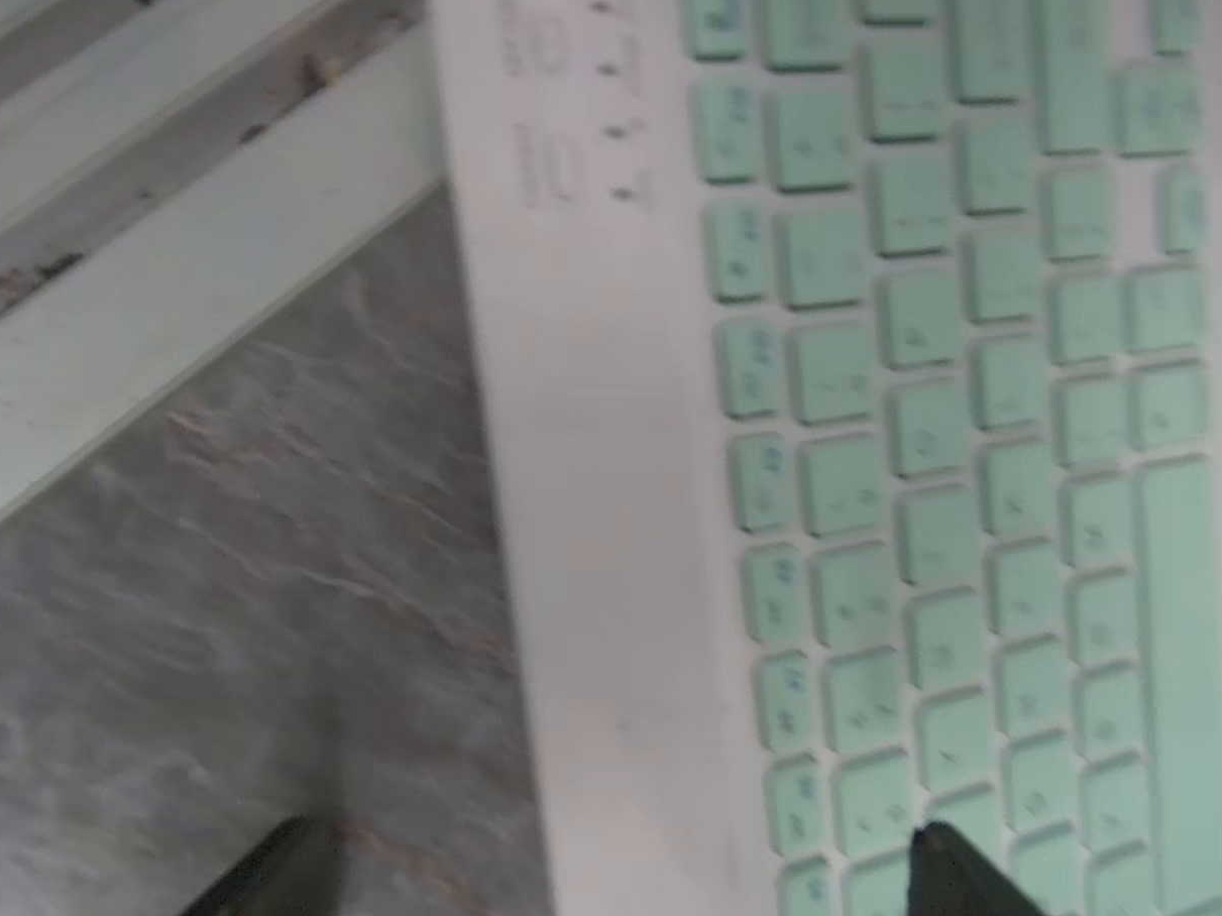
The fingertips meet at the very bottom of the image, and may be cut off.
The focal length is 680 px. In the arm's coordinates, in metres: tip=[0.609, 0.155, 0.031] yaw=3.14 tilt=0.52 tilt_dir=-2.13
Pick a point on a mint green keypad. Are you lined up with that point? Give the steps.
Mint green keypad: at (912, 205)
Going straight down, the gripper lands at: (594, 836)
Offset right in the image: about 0.055 m
Offset up in the image: about 0.092 m
Image right, in the arm's axes = (cos(yaw), sin(yaw)) = (cos(3.14), sin(3.14)) = (-1.000, 0.002)
Image up, in the arm's axes = (-sin(yaw), cos(yaw)) = (-0.002, -1.000)
Move = offset right * image right + offset up * image up = 0.055 * (-1.000, 0.002) + 0.092 * (-0.002, -1.000) = (-0.055, -0.092) m
Goal = tip + move = (0.609, 0.155) + (-0.055, -0.092) = (0.554, 0.063) m
Length of the move = sqrt((-0.055)^2 + (-0.092)^2) = 0.107 m
Lined up (within 0.02 m)? 0.107 >= 0.02, so no
